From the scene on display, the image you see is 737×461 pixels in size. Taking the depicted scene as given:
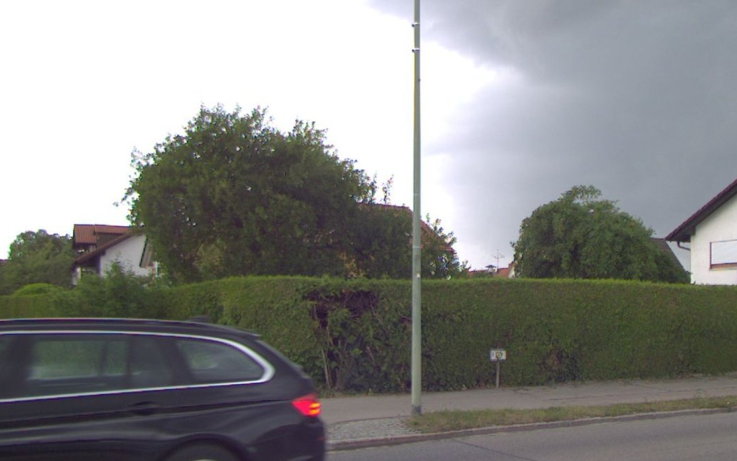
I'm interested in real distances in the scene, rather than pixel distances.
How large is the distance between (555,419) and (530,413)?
372 millimetres

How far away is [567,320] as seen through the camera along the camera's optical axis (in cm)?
1351

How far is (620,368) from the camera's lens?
1462 cm

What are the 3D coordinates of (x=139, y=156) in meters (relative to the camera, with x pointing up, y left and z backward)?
(1.60, 5.30, -16.62)

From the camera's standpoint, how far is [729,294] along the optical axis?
1575 centimetres

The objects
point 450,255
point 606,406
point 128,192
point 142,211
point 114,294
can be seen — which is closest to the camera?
point 606,406

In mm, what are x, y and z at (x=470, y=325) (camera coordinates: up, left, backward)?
(-1681, -1893, -12565)

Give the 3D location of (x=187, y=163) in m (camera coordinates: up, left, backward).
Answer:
(1.52, 4.39, -17.29)

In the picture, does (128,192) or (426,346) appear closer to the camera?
(426,346)

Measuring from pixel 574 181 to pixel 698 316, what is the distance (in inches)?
334

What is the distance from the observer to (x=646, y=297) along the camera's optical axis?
14.5 m

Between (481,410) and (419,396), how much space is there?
172 cm

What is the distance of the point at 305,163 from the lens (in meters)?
17.2

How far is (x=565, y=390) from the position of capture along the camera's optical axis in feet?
39.4

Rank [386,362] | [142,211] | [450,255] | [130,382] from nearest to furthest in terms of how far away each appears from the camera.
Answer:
[130,382] → [386,362] → [142,211] → [450,255]

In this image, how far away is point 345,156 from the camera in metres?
19.0

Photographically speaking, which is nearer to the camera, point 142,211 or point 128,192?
point 142,211

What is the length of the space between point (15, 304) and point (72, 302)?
43.6ft

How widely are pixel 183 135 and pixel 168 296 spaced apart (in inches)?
184

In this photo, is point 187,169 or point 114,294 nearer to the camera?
point 114,294

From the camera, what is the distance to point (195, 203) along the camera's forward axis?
16.2m

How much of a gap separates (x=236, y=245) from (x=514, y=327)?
7.07 meters

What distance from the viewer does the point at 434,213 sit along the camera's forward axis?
18808 mm
